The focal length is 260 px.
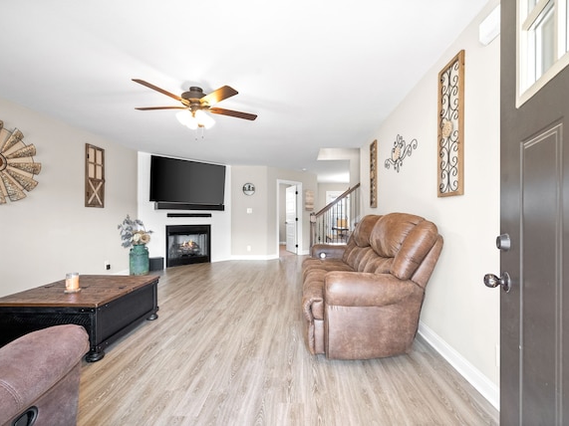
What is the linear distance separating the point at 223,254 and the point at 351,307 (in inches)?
193

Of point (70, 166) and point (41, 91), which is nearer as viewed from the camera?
point (41, 91)

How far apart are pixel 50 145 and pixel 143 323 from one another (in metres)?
2.60

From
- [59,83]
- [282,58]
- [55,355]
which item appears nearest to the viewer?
[55,355]

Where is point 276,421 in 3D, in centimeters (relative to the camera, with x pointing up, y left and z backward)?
(-110, 4, -139)

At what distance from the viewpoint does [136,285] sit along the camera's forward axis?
8.11ft

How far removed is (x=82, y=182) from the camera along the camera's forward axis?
3.91 metres

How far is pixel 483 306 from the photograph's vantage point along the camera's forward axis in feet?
5.09

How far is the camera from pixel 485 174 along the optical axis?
152 cm

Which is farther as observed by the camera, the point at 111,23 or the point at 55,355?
the point at 111,23

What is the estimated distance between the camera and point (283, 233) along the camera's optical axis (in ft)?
31.0

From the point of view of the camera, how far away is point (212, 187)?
5.95 m

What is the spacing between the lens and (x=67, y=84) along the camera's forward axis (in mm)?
2570

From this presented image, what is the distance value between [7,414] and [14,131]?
355cm

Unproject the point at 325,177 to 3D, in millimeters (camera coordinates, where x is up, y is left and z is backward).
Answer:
(1146, -1351, -8500)

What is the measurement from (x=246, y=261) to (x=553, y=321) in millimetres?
5885

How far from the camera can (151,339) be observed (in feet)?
7.66

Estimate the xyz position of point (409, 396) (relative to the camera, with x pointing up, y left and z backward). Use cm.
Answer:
(-110, -75, -154)

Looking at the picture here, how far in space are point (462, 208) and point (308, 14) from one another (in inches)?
63.3

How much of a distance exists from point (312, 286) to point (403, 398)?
937 mm

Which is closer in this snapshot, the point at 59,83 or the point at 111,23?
the point at 111,23

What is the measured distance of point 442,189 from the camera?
6.46 ft

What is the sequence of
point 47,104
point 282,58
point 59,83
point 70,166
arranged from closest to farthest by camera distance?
point 282,58, point 59,83, point 47,104, point 70,166
